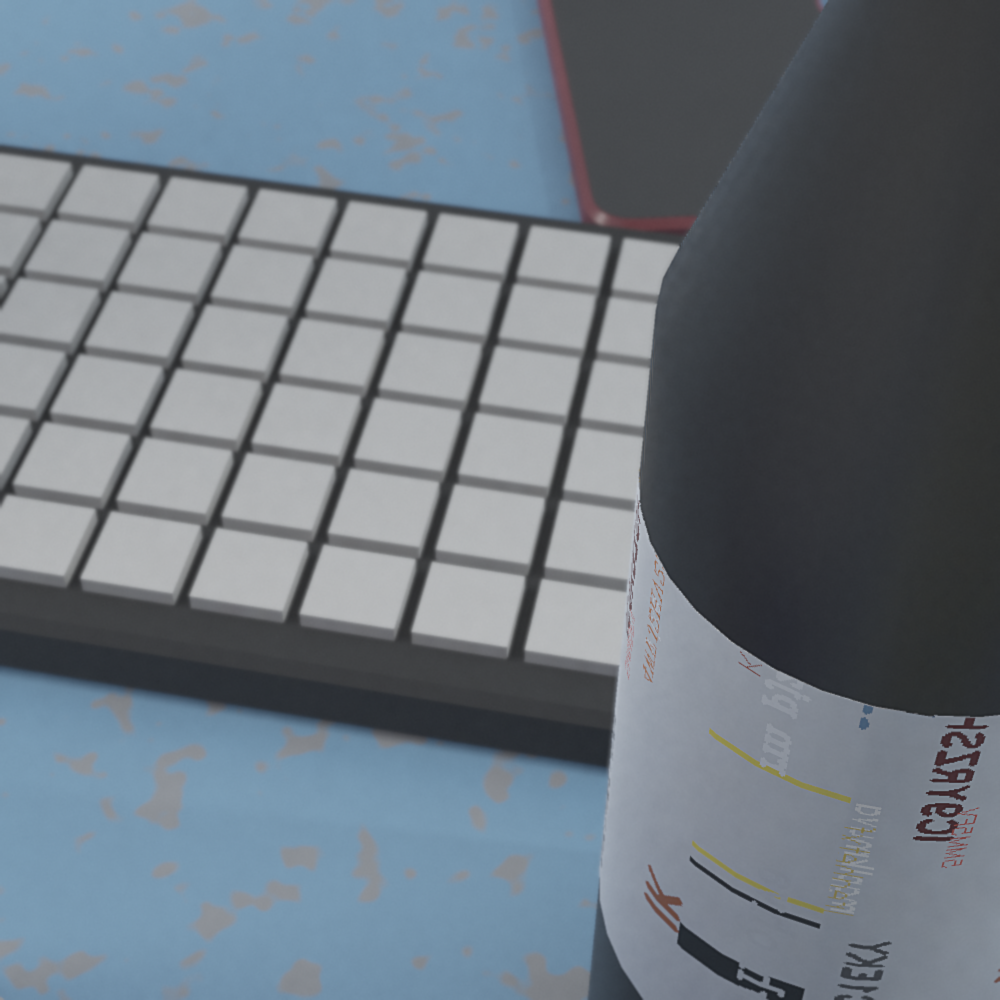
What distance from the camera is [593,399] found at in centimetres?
37.2

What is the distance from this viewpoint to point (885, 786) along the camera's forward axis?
0.671 feet

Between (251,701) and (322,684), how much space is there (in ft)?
0.048

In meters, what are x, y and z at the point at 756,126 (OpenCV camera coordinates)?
(0.024, -0.035, 0.189)

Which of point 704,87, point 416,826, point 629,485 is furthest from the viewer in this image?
point 704,87

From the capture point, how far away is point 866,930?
223 millimetres

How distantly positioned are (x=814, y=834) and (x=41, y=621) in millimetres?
165

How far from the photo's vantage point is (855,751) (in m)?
0.202

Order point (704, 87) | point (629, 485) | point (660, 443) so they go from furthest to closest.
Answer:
point (704, 87) > point (629, 485) > point (660, 443)

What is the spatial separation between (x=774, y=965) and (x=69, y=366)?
0.202 metres

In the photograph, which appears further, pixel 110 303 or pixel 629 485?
pixel 110 303

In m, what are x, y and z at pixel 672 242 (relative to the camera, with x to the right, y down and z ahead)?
(0.035, -0.053, 0.410)

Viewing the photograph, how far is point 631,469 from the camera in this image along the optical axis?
35.9 centimetres

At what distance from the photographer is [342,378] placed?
375 millimetres

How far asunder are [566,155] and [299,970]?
21.6 centimetres

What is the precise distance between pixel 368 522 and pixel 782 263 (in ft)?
0.583

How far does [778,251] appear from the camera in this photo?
18.0 cm

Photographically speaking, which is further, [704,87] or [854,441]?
[704,87]

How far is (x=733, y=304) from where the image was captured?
185 mm

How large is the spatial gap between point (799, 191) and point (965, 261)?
0.055 feet

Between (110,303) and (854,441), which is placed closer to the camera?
(854,441)

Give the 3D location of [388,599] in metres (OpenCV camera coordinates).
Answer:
(-0.019, 0.017, 0.336)

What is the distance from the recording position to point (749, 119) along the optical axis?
451 millimetres
